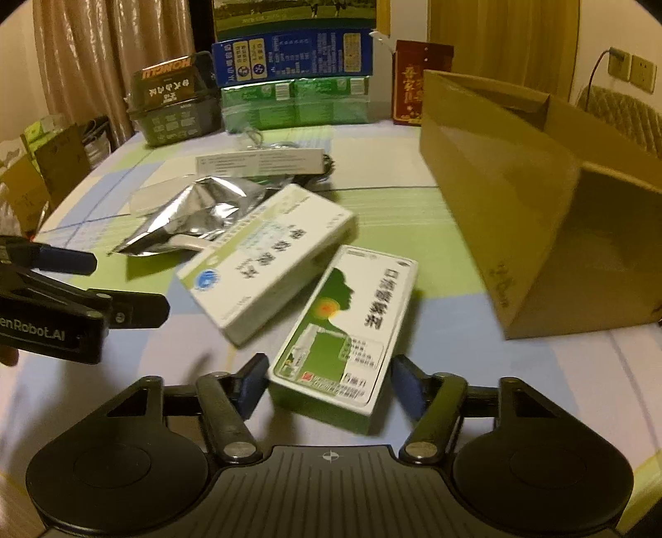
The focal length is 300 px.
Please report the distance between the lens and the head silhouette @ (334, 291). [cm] I'd estimate 15.9 centimetres.
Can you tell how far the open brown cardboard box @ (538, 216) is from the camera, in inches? About 5.4 inches.
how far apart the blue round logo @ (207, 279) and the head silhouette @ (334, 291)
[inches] Just about 3.7 inches.
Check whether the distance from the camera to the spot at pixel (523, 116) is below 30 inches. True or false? True.
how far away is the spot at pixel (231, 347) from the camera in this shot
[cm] 19.2 centimetres or so.
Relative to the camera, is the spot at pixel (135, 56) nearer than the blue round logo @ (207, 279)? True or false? False.
